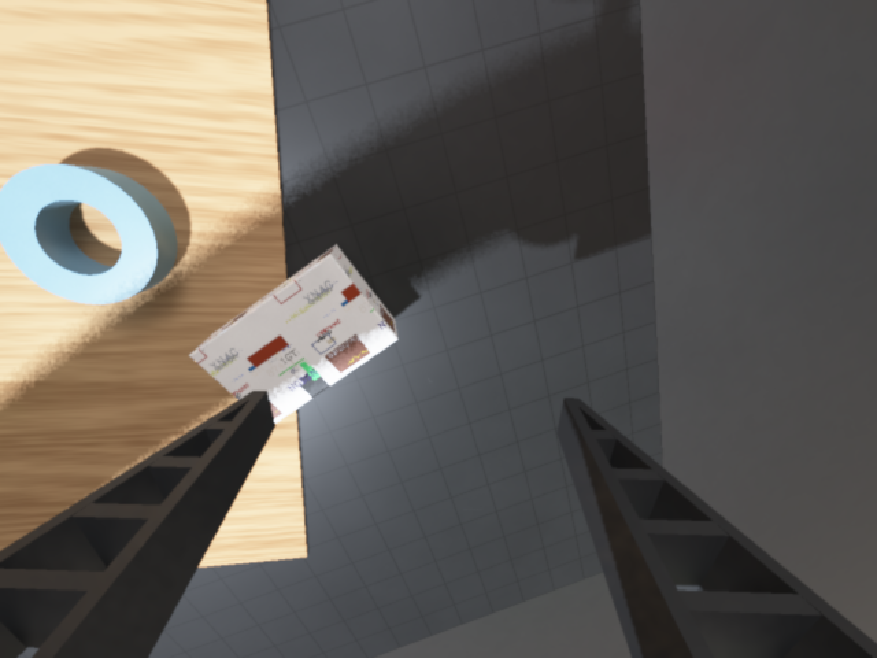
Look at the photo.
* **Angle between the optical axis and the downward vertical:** 23°
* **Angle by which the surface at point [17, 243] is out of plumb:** 90°
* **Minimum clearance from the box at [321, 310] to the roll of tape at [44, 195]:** 35mm
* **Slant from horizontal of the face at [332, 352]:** 0°
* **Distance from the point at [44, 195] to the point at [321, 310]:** 119mm
